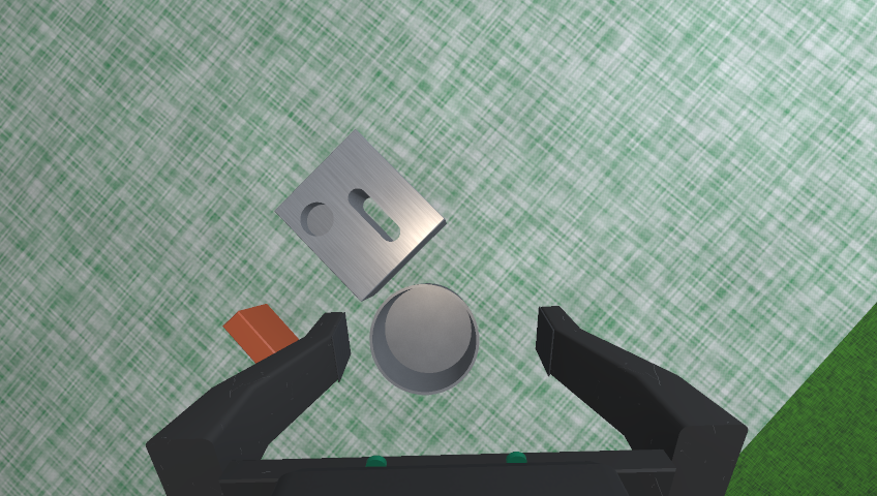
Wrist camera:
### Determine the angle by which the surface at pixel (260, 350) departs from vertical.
90°.

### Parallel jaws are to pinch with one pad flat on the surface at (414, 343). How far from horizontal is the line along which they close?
90°.

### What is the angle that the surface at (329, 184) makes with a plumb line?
90°.

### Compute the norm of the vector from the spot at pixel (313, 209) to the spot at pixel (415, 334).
4 inches.

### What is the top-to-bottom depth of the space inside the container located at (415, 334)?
1 inch.

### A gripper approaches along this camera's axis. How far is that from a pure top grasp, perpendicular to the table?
4°.

